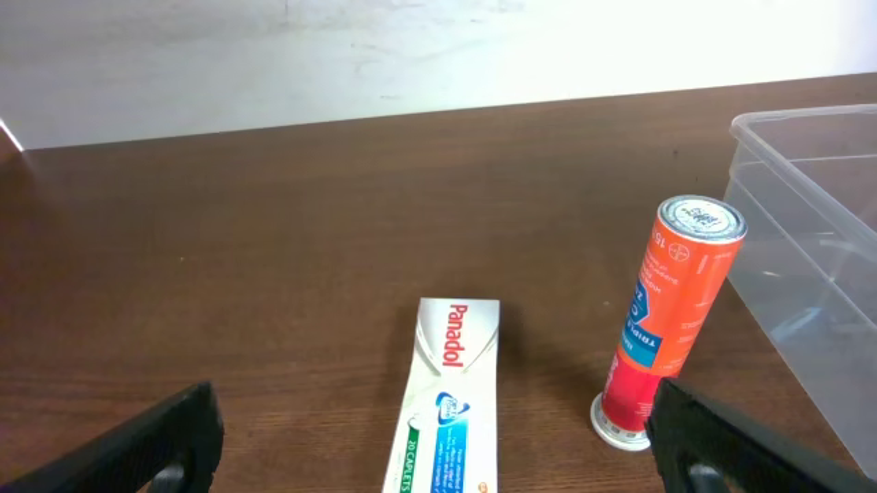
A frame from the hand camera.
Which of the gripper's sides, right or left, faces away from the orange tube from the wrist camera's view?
Left
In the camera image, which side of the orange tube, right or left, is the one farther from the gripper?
Right
